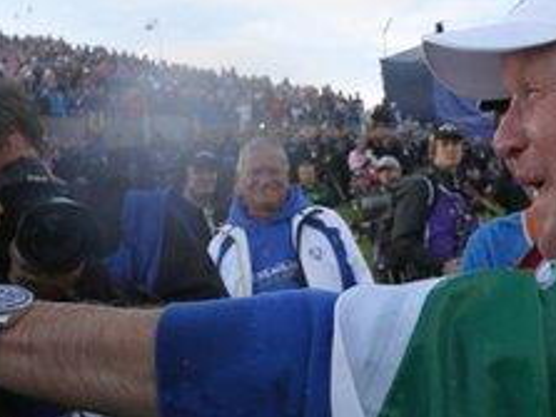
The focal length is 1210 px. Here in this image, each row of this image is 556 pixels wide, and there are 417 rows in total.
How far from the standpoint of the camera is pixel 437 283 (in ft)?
5.18

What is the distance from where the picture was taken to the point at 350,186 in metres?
29.4

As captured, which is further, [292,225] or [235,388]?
[292,225]

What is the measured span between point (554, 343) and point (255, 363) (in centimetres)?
36

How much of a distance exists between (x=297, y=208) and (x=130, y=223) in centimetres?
348

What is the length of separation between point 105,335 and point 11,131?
1.29m

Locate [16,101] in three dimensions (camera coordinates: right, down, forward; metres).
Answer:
(-0.63, -0.26, 2.86)

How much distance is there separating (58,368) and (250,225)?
5.14 metres

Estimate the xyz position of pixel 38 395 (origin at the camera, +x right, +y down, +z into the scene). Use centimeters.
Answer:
(-32, 25, 159)

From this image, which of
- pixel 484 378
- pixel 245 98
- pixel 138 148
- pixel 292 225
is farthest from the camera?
pixel 245 98

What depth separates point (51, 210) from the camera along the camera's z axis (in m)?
2.40

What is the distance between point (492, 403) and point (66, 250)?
46.5 inches

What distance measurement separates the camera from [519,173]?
2.02 meters

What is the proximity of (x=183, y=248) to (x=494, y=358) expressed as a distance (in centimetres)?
197

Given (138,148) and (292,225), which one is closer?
(292,225)

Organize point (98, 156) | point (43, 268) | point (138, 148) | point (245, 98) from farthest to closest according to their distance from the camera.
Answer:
point (245, 98) → point (138, 148) → point (98, 156) → point (43, 268)

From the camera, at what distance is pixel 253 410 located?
1537 mm

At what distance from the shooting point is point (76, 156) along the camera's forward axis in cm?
2044

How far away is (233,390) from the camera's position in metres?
1.54

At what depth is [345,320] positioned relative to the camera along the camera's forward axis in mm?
1524

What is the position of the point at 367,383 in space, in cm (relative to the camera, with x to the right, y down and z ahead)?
(11, 21, 148)

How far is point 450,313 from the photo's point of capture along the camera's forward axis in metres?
1.50
